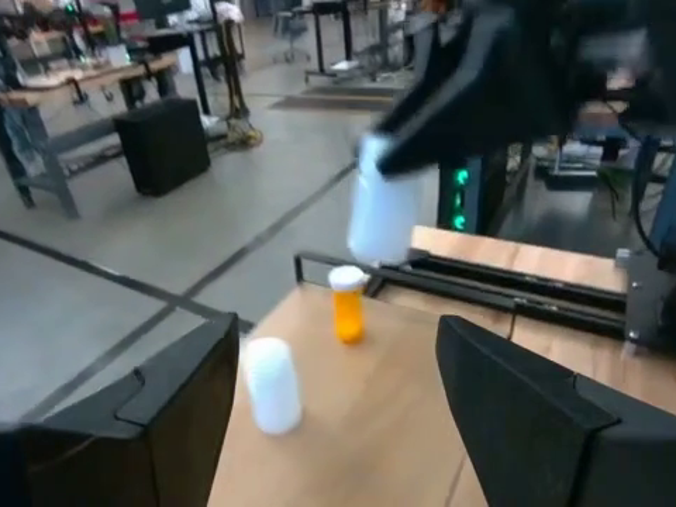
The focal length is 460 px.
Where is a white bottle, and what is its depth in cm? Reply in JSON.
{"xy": [272, 383], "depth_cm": 28.9}
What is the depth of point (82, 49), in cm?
347.8
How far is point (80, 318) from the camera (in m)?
2.146
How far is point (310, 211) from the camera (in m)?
2.834
